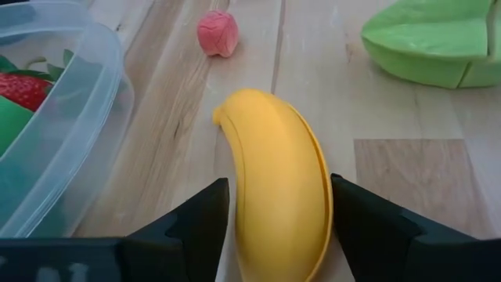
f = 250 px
If someone who confuses left with right were asked to point at the object on the right here, which would they point at, the small strawberry at pixel (23,88) or the banana?
A. the banana
B. the small strawberry
=> B
If you stuck a marker halfway between the banana and the small strawberry at pixel (23,88), which side of the marker would the banana be on, right or left?
A. left
B. right
=> B
Suppose the wrist-camera picture is spun 180 degrees. Of the small strawberry at pixel (23,88) or the banana, which ends up closer to the image's bottom?
A. the small strawberry
B. the banana
=> A
Someone ordered these by distance from the lens, farthest first: the banana, then the small strawberry at pixel (23,88). Is that correct or wrong?
A. wrong
B. correct
=> A
Trimming the image from the bottom edge upward, which of the banana or the small strawberry at pixel (23,88) stays visible longer?
A. the small strawberry
B. the banana
=> A
